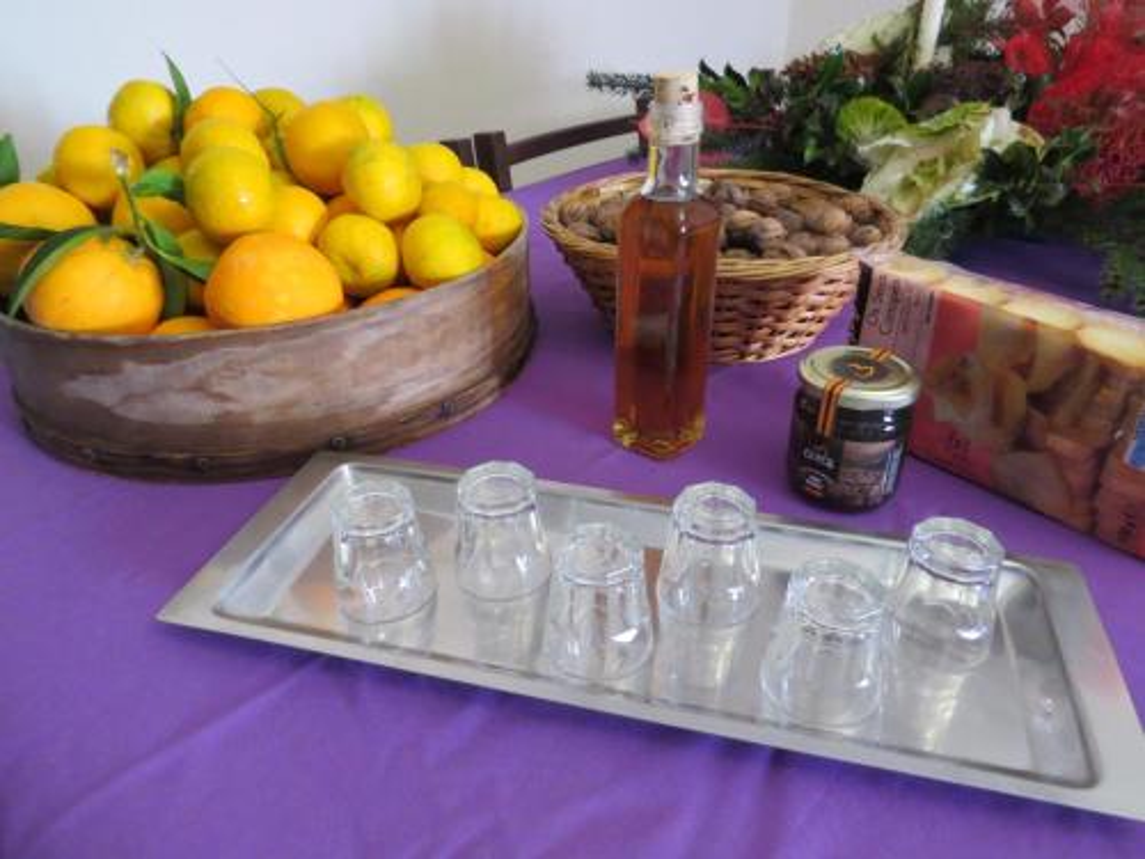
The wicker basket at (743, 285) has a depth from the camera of 0.69 meters.
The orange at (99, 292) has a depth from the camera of 0.62 meters.
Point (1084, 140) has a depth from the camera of 0.84 meters.
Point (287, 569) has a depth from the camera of 0.60 meters.
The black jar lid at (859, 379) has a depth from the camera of 0.59 meters.
